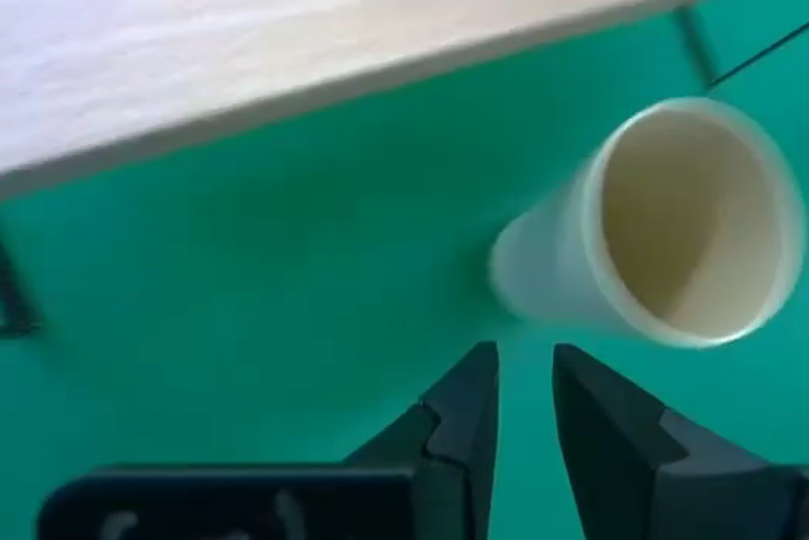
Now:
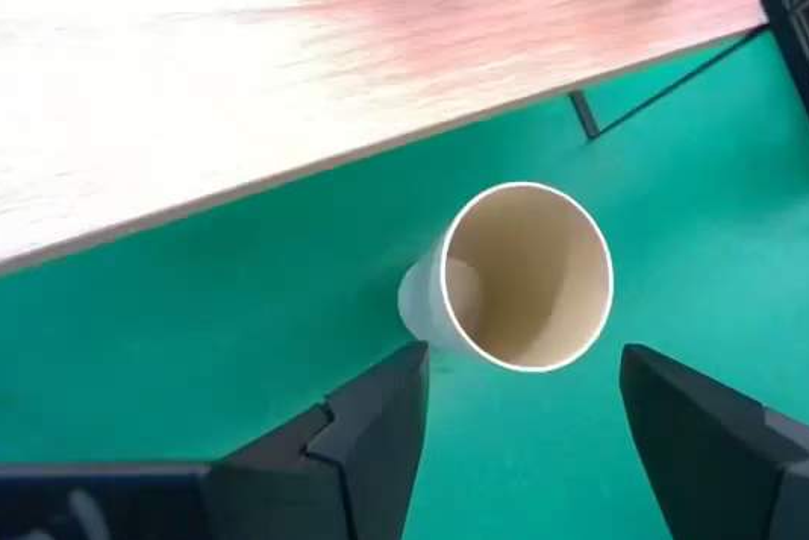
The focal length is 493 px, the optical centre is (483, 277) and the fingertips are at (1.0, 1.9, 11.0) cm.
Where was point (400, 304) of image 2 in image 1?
[498, 272]
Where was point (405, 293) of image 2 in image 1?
[506, 256]
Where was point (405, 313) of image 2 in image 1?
[507, 283]
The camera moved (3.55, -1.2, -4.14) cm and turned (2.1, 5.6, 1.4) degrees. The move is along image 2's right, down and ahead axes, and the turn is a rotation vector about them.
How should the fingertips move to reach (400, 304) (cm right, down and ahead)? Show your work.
In image 1: (498, 272)
Lens distortion: small
With the camera's turn undone = (498, 272) rotated by (-2.1, -5.6, -1.4) degrees = (450, 290)
Disparity in x = 450 - 400 = 50 px
Pixels from centre = 450 - 483 = -33 px
Depth = (focal length · move right - pixels from centre · move ahead) / disparity = (493 · 3.55 - (-33) · (-4.14)) / 50 = (1750.15 - 136.62) / 50 = 1613.53 / 50 = 32.3 cm
Right of the camera = (x - centre x) · depth / focal length = (400 - 483) · 32.3 / 493 = -5.4 cm
Down from the camera = (y - centre y) · depth / focal length = (304 - 277) · 32.3 / 493 = 1.8 cm
Offset = (right, down, depth) - fingertips = (-5.4, 1.8, 32.3) - (1.0, 1.9, 11.0) = (-6.4, -0.1, 21.3) cm
Would closing now pinch that exact spot? no
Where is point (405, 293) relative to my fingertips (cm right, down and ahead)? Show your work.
In image 1: (506, 256)
Lens distortion: small
With the camera's turn undone = (506, 256) rotated by (-2.1, -5.6, -1.4) degrees = (457, 274)
Disparity in x = 457 - 405 = 52 px
Pixels from centre = 457 - 483 = -26 px
Depth = (focal length · move right - pixels from centre · move ahead) / disparity = (493 · 3.55 - (-26) · (-4.14)) / 52 = (1750.15 - 107.64) / 52 = 1642.51 / 52 = 31.6 cm
Right of the camera = (x - centre x) · depth / focal length = (405 - 483) · 31.6 / 493 = -5.0 cm
Down from the camera = (y - centre y) · depth / focal length = (293 - 277) · 31.6 / 493 = 1.0 cm
Offset = (right, down, depth) - fingertips = (-5.0, 1.0, 31.6) - (1.0, 1.9, 11.0) = (-6.0, -0.9, 20.6) cm
Would closing now pinch that exact spot? no
